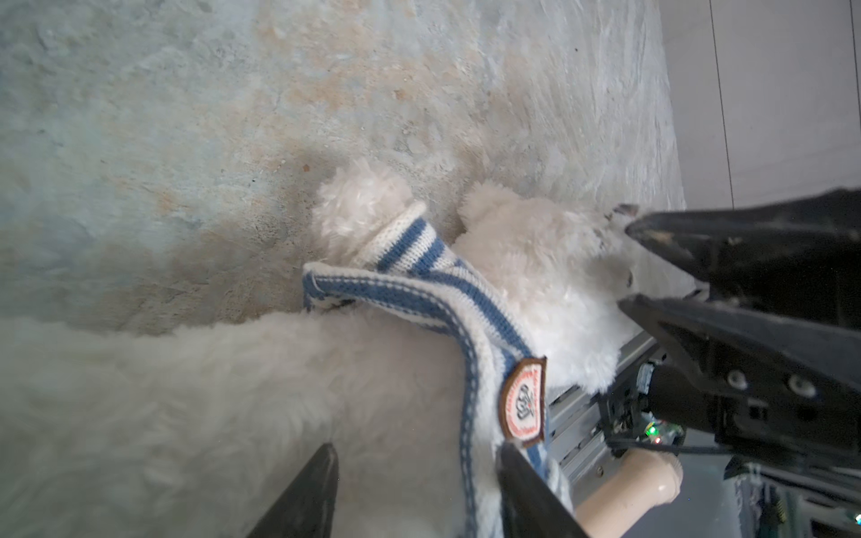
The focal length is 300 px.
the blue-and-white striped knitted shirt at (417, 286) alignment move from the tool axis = right by 0.2 cm, up by 3.7 cm
